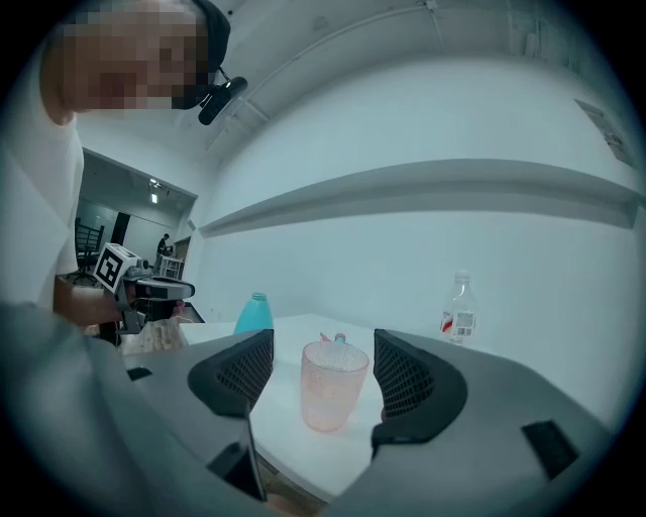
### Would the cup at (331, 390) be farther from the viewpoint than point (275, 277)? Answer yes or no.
No.

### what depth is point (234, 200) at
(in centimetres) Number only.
155.9

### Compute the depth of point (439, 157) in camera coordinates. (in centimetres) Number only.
47.8

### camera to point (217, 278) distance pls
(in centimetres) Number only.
175.7

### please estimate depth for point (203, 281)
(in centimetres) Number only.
212.2

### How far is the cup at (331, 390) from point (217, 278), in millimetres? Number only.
2120

